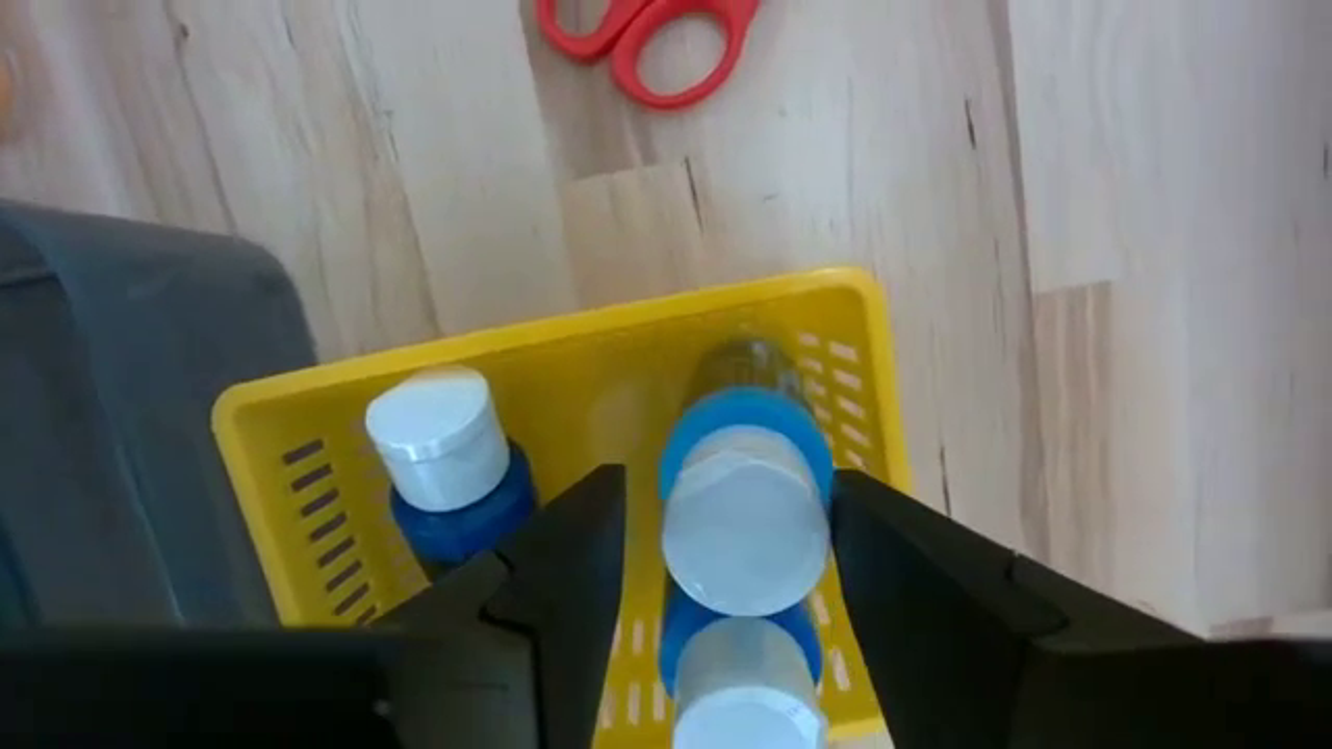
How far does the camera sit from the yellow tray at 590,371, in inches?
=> approximately 8.0 in
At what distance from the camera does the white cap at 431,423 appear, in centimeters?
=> approximately 14.5 cm
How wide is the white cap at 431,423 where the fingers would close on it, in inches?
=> approximately 1.0 in
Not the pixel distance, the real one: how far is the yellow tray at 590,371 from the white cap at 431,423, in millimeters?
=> approximately 66 mm
